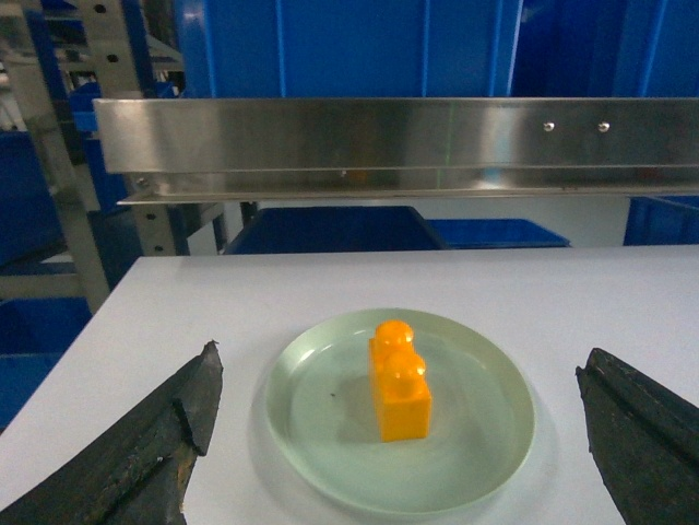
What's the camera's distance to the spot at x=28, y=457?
Roughly 28.8 cm.
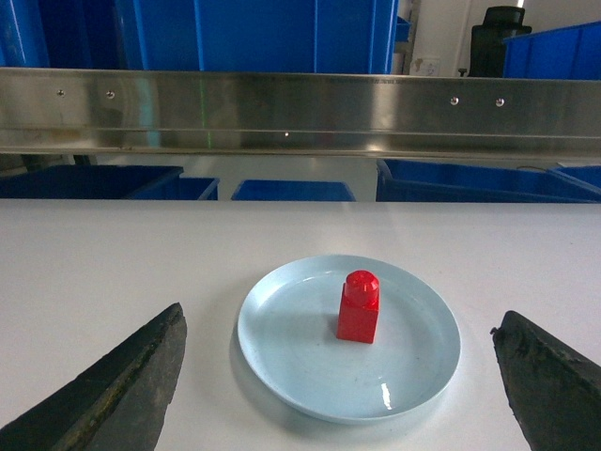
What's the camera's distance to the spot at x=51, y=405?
Roughly 6.5 cm.
